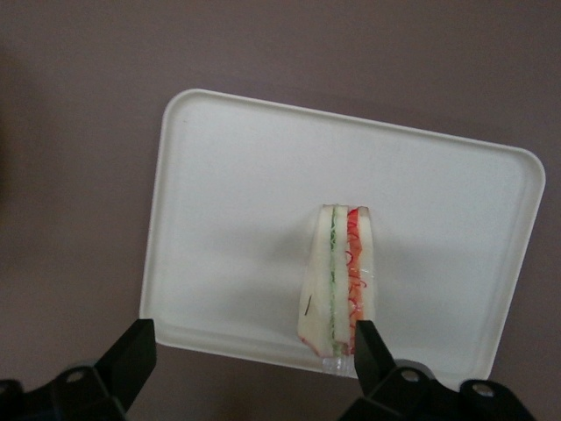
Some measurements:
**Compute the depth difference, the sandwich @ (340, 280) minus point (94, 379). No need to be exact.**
My estimate is 0.20 metres.

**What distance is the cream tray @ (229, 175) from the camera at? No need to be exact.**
Roughly 0.34 metres from the viewpoint.

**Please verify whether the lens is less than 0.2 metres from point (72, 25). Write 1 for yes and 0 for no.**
0

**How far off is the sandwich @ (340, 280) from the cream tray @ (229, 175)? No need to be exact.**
0.15 metres

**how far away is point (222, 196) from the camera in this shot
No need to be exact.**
0.34 metres, roughly.

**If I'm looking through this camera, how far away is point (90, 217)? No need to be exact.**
About 0.35 metres.

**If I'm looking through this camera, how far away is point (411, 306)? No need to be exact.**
0.35 metres.

